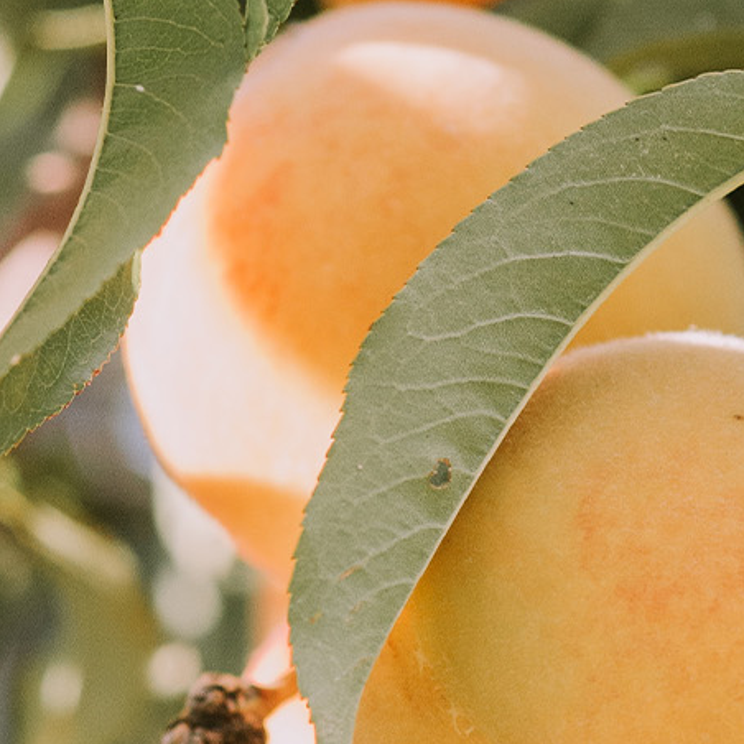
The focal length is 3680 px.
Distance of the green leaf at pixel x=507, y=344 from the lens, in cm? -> 35.1
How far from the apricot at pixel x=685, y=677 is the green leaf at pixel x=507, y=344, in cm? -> 3.6
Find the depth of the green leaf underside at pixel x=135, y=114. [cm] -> 34.9
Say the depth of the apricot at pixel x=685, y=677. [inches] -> 14.0
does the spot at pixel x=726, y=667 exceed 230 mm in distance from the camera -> yes
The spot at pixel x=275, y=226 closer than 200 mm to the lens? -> no
